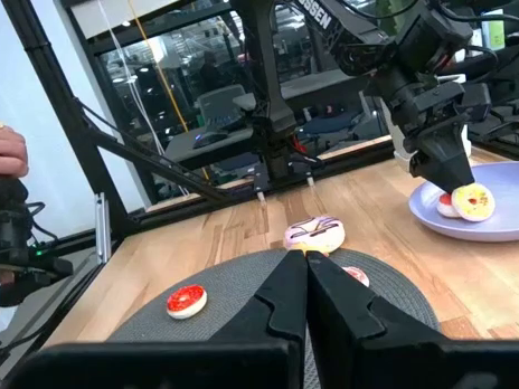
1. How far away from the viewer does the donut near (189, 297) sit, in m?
0.433
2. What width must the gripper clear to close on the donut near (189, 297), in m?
0.049
